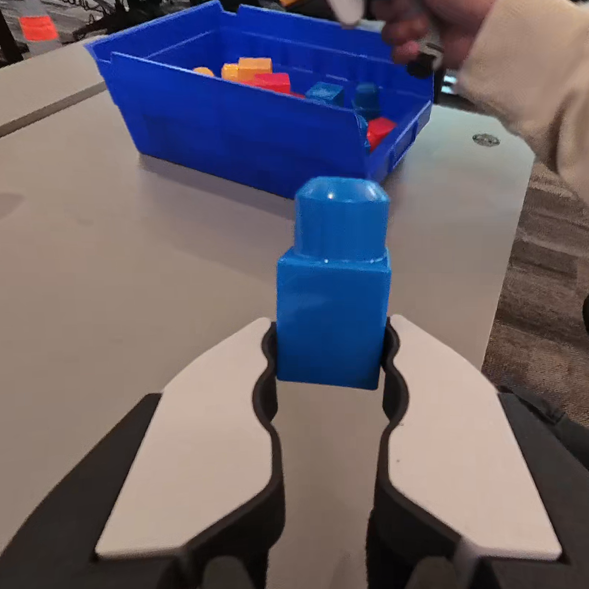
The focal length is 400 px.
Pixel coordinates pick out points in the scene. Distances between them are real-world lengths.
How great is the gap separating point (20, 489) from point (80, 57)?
2.351 feet

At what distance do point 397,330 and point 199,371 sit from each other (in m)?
0.055

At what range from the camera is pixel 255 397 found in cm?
9.0

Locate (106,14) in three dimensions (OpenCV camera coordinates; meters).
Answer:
(-1.318, -1.950, 3.396)

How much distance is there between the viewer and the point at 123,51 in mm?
472

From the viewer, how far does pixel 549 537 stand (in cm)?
5.4

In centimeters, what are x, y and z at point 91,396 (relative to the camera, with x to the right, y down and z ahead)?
(-13.1, 7.0, 27.0)

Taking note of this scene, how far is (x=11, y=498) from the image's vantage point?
0.223m

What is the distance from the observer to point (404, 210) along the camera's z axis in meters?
0.421

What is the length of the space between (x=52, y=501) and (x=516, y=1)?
16.87 inches

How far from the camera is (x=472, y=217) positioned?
0.409m

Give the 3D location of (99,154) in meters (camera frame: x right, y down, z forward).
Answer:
(-0.214, -0.149, 0.507)

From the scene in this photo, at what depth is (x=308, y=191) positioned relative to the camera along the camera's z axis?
0.364ft

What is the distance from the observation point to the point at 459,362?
0.098 metres

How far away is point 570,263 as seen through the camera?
147.5 cm
